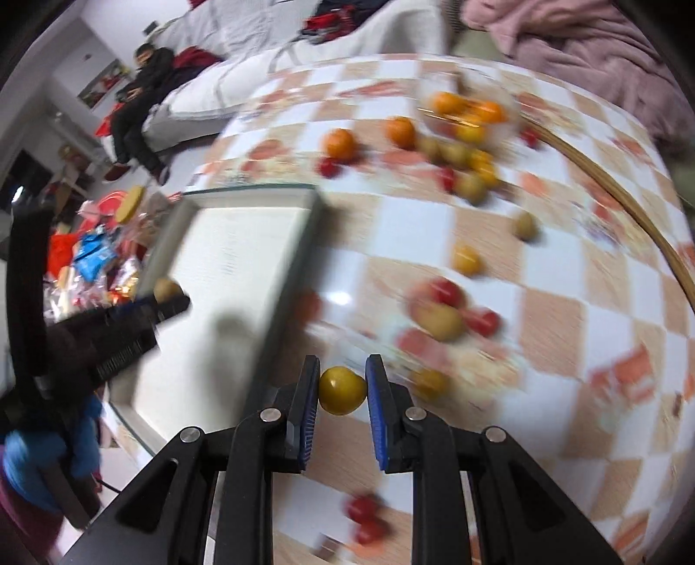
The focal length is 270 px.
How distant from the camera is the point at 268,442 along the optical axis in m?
0.068

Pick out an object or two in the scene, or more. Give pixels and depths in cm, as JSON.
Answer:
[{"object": "yellow tomato", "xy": [341, 390], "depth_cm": 10.8}]

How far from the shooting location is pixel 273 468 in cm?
6.5

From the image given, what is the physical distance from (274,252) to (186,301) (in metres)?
0.094

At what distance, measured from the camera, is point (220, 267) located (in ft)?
0.849

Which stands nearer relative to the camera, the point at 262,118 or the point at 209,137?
the point at 262,118

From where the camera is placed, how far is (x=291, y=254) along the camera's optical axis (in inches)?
7.90

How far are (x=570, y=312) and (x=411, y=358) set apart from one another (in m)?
0.139

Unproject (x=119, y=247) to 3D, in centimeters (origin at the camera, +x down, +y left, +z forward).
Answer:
(-15.0, 66.9, 58.9)

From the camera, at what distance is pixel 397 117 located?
0.755 feet

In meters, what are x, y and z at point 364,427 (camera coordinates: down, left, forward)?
(0.095, -0.017, 0.177)

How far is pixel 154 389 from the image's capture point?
238mm

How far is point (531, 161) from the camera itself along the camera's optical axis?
20.3cm

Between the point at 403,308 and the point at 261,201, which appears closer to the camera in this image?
the point at 403,308

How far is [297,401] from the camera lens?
8.4 cm

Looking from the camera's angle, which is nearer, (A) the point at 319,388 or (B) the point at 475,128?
(A) the point at 319,388

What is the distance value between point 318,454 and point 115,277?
717 millimetres
